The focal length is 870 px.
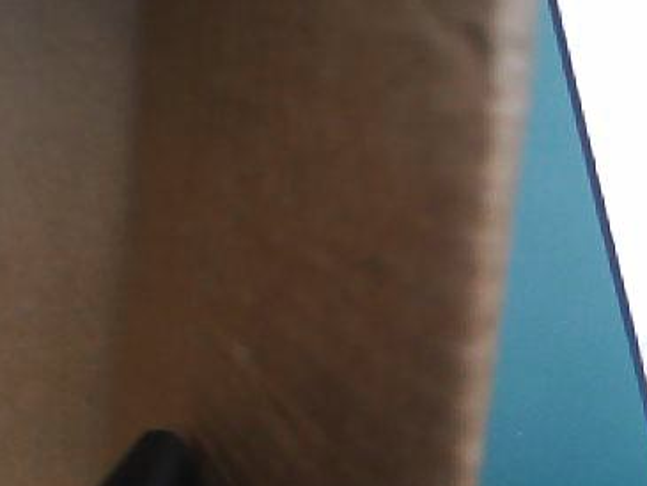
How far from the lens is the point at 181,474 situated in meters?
0.113

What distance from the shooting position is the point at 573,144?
23.0 cm

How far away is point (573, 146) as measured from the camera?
23.0 centimetres

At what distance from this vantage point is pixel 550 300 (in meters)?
0.230

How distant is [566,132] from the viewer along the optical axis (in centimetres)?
23.0

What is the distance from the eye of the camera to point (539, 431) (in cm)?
22.9

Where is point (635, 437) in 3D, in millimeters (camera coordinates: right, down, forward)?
(81, 51, 234)

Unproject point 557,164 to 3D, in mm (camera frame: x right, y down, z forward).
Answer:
(60, -20, 230)

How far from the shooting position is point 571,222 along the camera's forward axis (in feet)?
0.757

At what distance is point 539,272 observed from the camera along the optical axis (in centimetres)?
22.9

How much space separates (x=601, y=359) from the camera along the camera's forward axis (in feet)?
0.761
